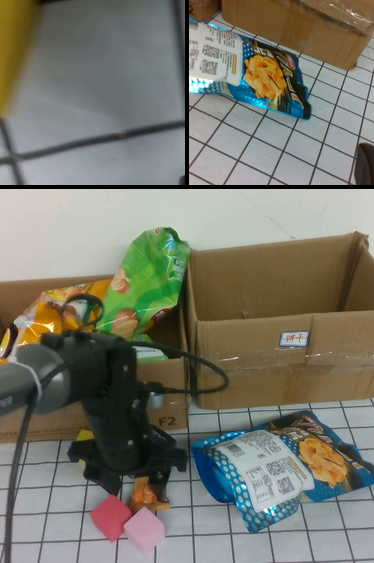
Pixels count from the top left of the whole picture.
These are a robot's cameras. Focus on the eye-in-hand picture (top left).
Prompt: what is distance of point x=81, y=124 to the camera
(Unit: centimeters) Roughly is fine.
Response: ~13 centimeters

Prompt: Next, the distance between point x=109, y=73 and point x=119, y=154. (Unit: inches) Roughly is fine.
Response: ~1 inch

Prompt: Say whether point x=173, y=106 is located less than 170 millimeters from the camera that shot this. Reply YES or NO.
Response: YES

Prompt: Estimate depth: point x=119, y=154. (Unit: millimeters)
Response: ~132 millimeters

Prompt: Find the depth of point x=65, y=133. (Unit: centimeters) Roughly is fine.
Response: ~13 centimeters

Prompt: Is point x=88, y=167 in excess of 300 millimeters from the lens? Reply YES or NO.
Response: NO

